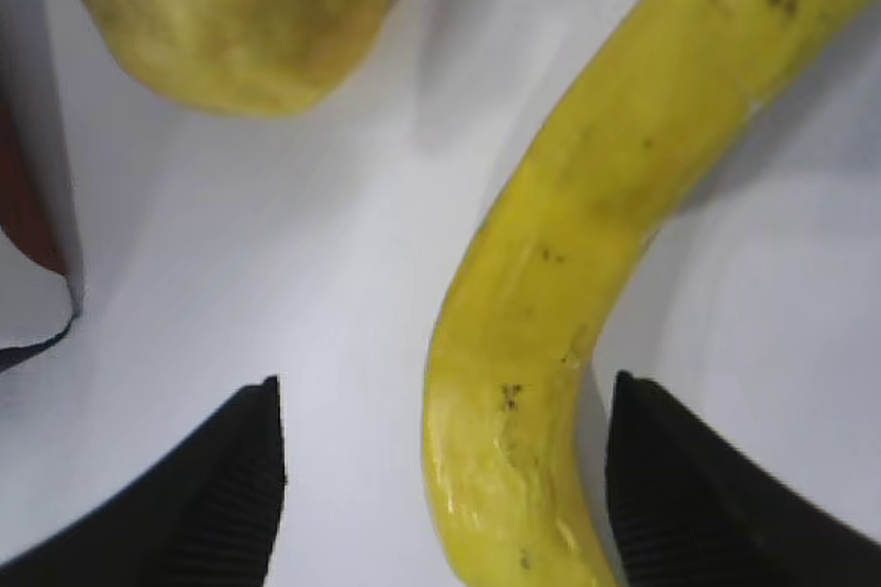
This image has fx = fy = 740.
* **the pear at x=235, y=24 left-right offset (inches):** left: 1.4
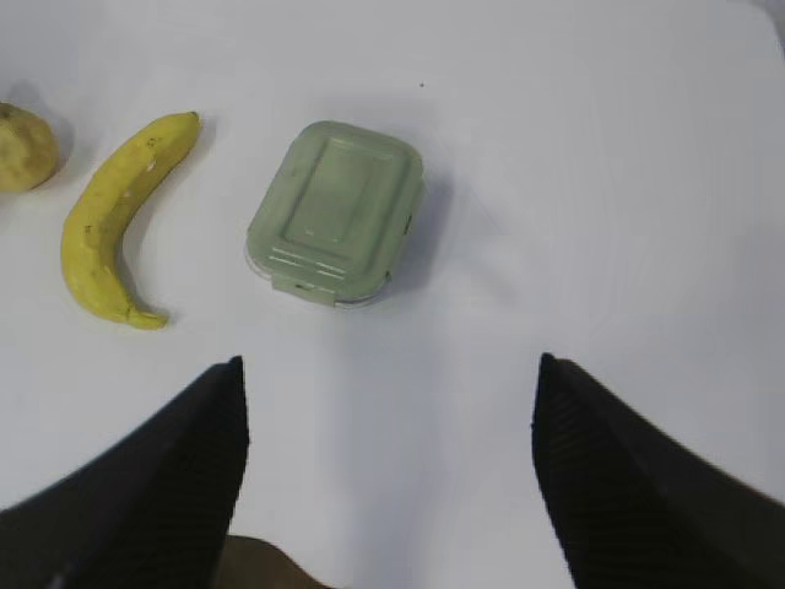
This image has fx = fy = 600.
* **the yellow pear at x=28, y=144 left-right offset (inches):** left: 10.2
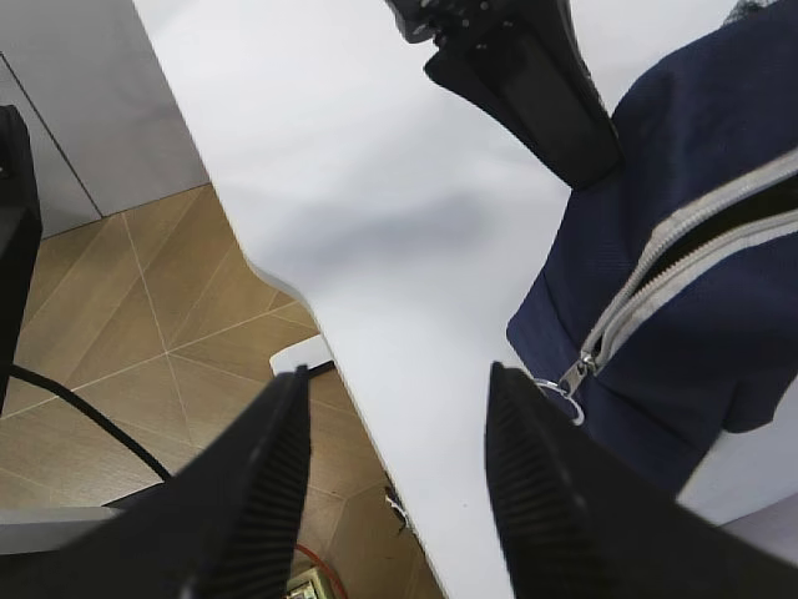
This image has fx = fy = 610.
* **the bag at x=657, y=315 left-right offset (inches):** right: 3.4
